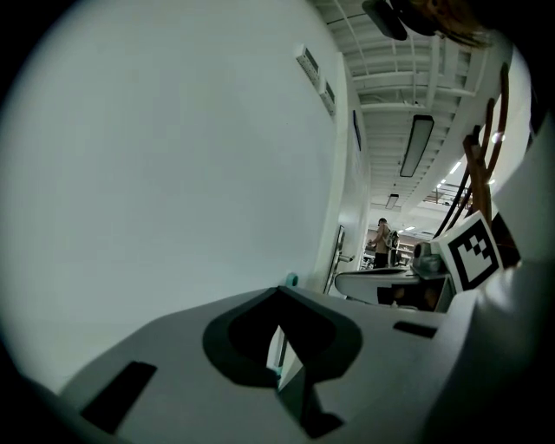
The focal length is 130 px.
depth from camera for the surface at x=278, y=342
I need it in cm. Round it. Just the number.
26
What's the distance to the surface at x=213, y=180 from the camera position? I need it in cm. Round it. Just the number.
11
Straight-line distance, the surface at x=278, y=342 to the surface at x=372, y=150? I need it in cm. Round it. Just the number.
268
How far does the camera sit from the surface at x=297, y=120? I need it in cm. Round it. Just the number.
19
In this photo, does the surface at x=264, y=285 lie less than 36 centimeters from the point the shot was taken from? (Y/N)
Y
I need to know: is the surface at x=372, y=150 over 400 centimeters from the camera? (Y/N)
N
